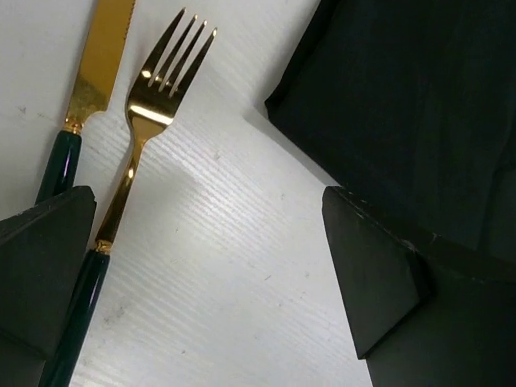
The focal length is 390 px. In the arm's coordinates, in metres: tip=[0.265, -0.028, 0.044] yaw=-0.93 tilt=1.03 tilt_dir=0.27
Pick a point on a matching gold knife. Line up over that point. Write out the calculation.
Matching gold knife: at (111, 17)
Going straight down, the gripper lands at: (171, 189)
Gap right in the image ≈ -0.030 m
Gap up in the image ≈ 0.076 m
Image right, in the arm's axes = (cos(yaw), sin(yaw)) = (cos(-0.93), sin(-0.93)) = (0.598, -0.802)
Image up, in the arm's axes = (-sin(yaw), cos(yaw)) = (0.802, 0.598)
Move = gap right * image right + gap up * image up = -0.030 * (0.598, -0.802) + 0.076 * (0.802, 0.598) = (0.043, 0.070) m
Target = tip + move = (0.265, -0.028) + (0.043, 0.070) = (0.308, 0.042) m
Distance to move = sqrt(0.043^2 + 0.070^2) = 0.082 m
Lined up before moving (within 0.02 m)? 0.082 >= 0.02, so no
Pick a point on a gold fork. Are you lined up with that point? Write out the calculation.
Gold fork: at (160, 87)
Going straight down, the gripper lands at: (171, 189)
Gap right in the image ≈ -0.007 m
Gap up in the image ≈ 0.048 m
Image right, in the arm's axes = (cos(yaw), sin(yaw)) = (cos(-0.93), sin(-0.93)) = (0.598, -0.802)
Image up, in the arm's axes = (-sin(yaw), cos(yaw)) = (0.802, 0.598)
Move = gap right * image right + gap up * image up = -0.007 * (0.598, -0.802) + 0.048 * (0.802, 0.598) = (0.034, 0.034) m
Target = tip + move = (0.265, -0.028) + (0.034, 0.034) = (0.299, 0.006) m
Distance to move = sqrt(0.034^2 + 0.034^2) = 0.048 m
Lined up (within 0.02 m)? 0.048 >= 0.02, so no
